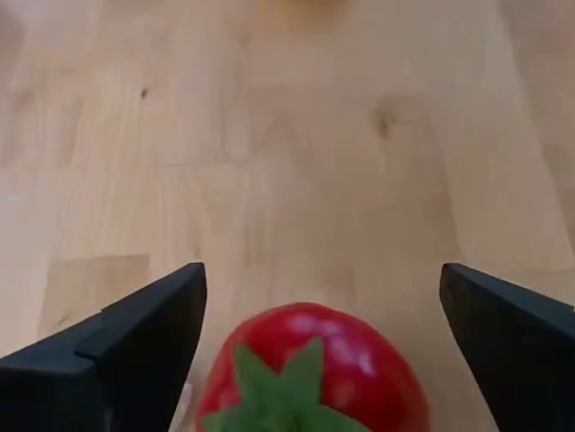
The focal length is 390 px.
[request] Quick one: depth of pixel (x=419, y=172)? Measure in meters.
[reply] Pixel (x=419, y=172) sits about 0.183 meters away.
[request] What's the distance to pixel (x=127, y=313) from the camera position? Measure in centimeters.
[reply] Somewhere near 7.3 centimeters.
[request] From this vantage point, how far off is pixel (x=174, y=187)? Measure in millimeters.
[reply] Depth: 190 millimeters.
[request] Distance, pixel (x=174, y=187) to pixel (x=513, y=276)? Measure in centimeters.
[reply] Around 15.8 centimeters, point to point.
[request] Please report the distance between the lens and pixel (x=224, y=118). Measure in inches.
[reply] It's about 8.0 inches away.
